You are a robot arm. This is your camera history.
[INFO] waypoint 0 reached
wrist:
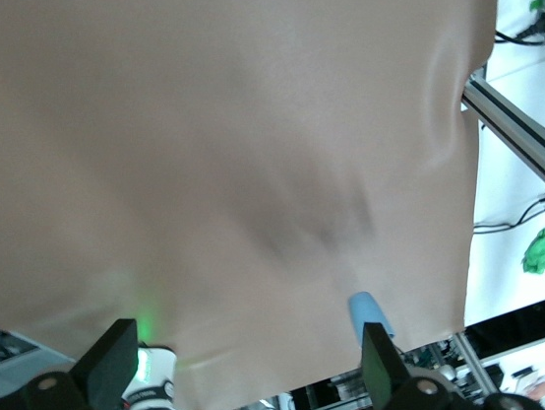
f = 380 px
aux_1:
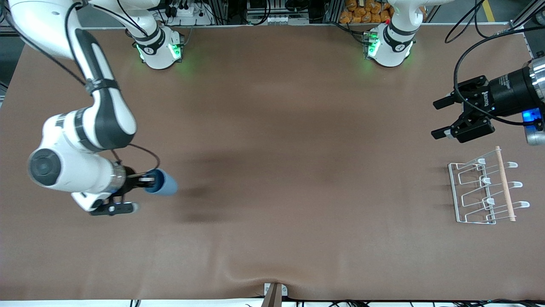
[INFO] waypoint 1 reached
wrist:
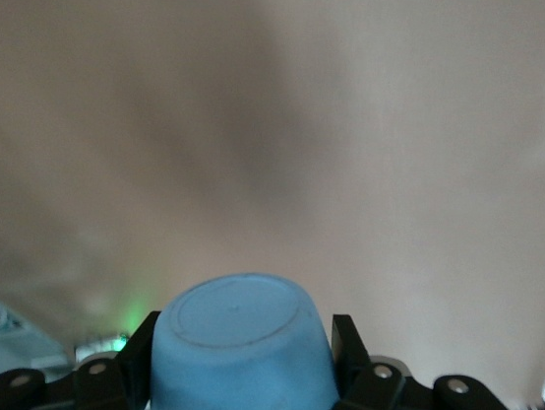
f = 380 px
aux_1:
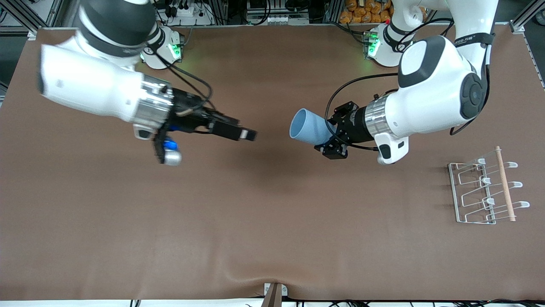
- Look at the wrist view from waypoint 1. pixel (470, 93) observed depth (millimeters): 474
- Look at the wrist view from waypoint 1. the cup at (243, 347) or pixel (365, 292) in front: cup at (243, 347)
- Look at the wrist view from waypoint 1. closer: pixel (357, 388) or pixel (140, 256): pixel (357, 388)
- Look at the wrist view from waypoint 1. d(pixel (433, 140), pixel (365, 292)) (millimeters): 365
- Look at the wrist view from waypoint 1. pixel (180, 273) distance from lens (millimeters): 735
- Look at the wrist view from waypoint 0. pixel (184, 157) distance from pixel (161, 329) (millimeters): 607
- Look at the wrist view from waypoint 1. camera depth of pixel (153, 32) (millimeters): 428
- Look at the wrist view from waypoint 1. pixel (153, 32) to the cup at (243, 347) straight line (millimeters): 415
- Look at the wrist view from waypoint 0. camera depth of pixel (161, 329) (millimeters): 1070
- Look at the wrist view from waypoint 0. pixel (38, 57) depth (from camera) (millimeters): 509
